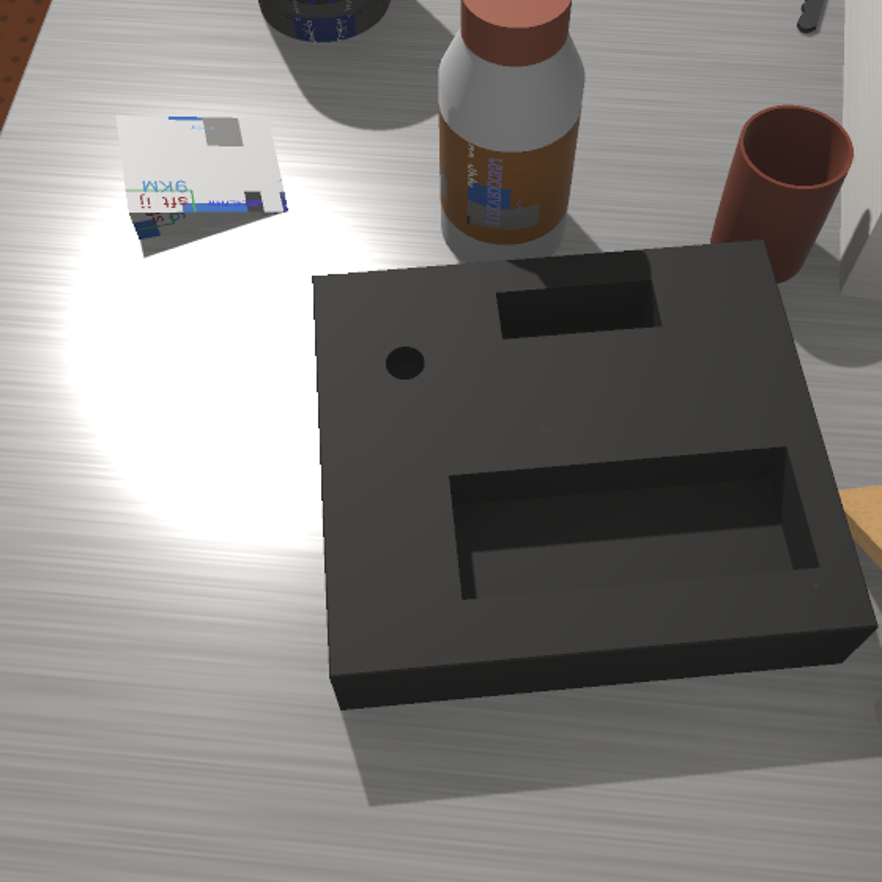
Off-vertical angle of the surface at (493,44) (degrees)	0
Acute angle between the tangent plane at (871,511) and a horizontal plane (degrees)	38
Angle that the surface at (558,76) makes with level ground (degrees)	66
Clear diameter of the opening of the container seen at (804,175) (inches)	1.2
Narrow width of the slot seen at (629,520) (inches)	1.4
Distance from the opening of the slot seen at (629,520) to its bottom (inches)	0.7
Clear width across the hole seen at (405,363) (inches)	0.4
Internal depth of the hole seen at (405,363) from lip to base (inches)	0.3
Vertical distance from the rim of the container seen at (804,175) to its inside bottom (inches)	1.5
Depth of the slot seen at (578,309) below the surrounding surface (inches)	1.0
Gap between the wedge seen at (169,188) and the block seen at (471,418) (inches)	2.1
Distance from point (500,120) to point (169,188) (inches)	5.0
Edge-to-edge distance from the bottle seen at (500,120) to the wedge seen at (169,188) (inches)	2.1
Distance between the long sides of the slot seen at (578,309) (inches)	0.7
